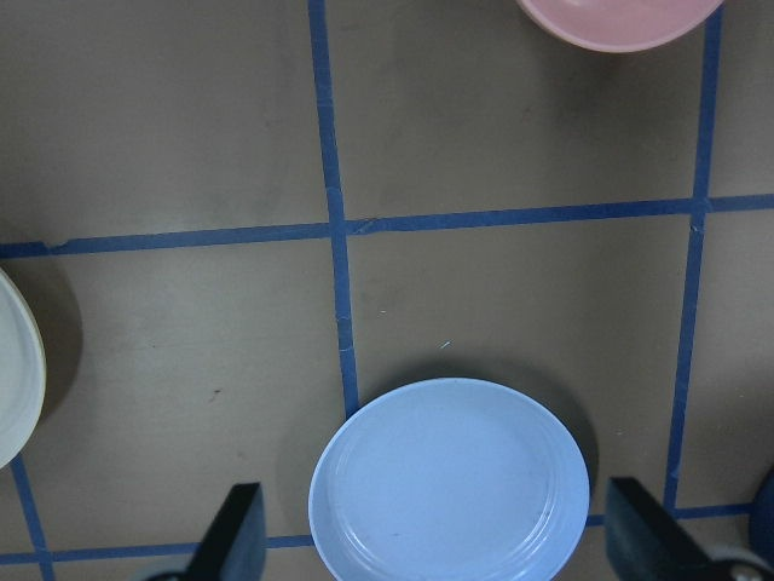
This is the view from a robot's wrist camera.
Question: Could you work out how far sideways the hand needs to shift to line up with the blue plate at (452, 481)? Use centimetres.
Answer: right: 3.4cm

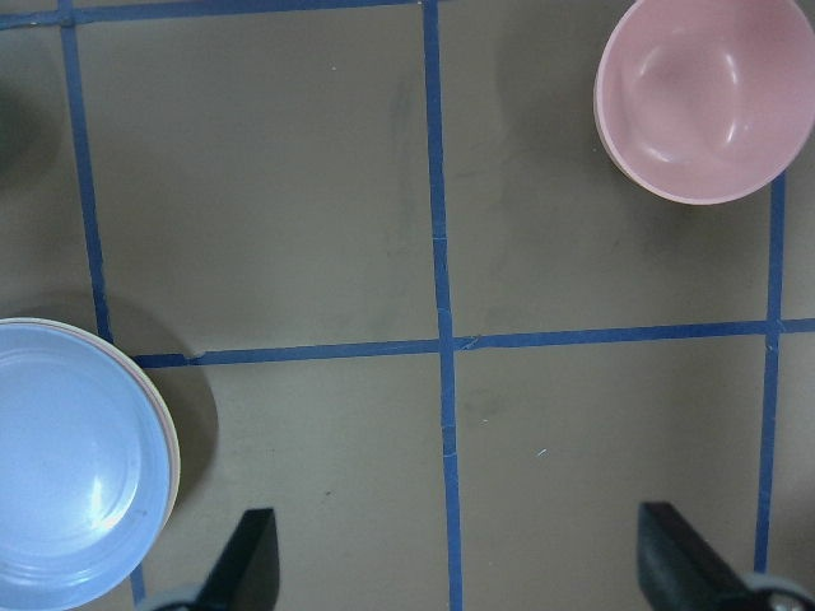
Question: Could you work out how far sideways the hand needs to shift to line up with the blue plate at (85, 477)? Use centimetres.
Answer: left: 25.4cm

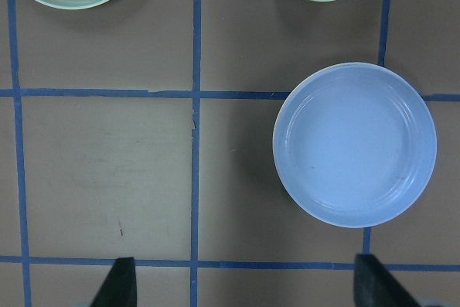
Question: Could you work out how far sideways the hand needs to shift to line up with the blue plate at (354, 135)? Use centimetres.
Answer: right: 17.2cm

